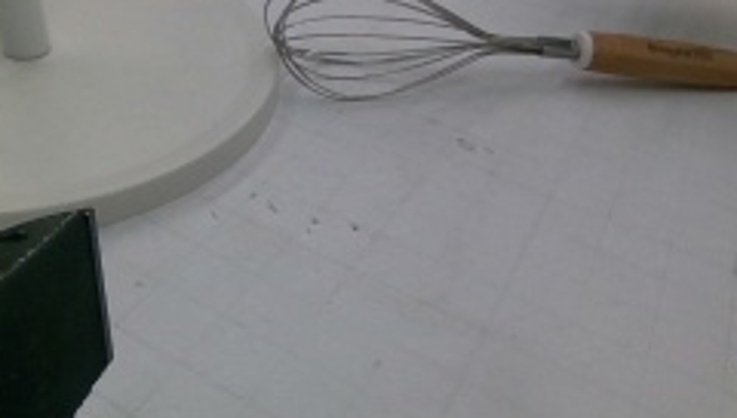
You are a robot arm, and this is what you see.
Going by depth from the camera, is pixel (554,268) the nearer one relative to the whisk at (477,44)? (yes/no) Yes.
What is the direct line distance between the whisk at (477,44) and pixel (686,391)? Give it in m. 0.207
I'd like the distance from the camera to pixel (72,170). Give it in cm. 22.6
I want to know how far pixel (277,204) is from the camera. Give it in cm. 24.3
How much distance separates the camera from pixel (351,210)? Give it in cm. 24.5
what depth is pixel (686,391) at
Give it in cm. 20.5
